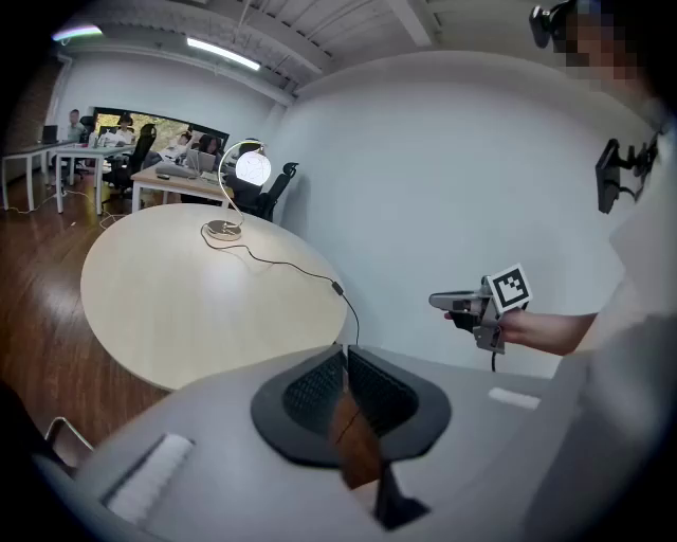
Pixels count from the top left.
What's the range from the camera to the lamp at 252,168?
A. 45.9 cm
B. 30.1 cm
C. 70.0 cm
A
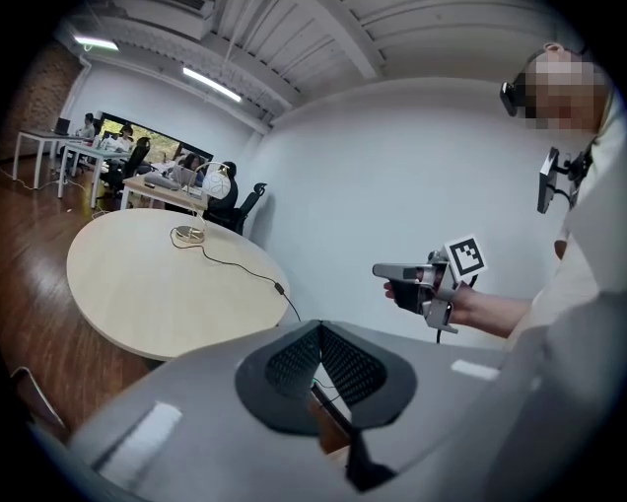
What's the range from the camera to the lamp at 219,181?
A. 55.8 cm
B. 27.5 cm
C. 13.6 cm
A
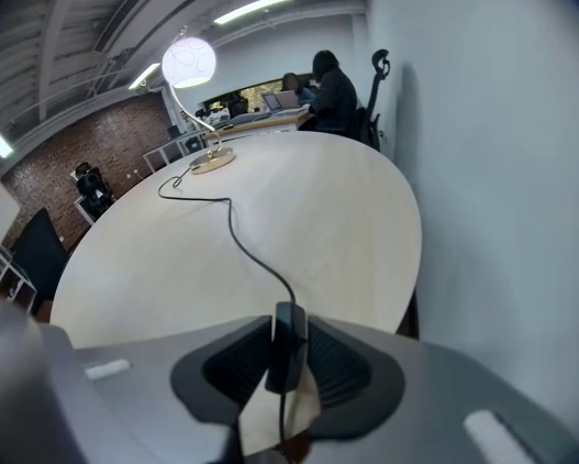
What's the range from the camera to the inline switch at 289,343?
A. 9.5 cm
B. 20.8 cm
A
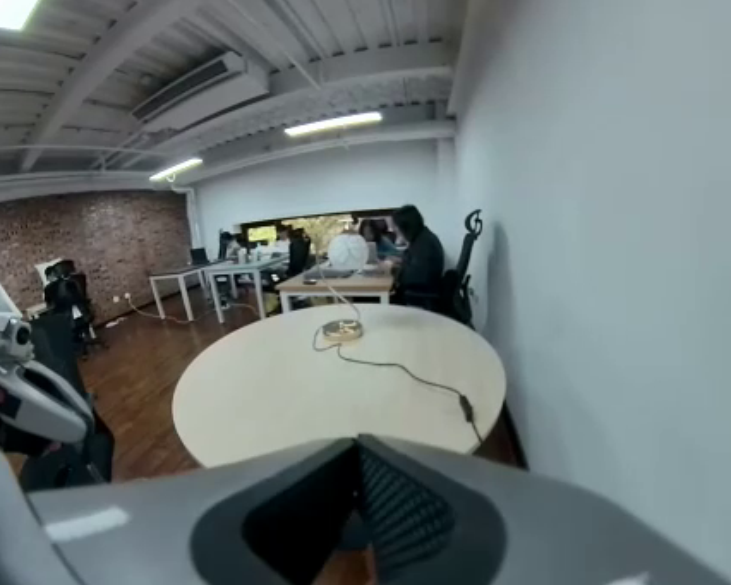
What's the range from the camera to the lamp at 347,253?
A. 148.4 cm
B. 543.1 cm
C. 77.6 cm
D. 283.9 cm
C
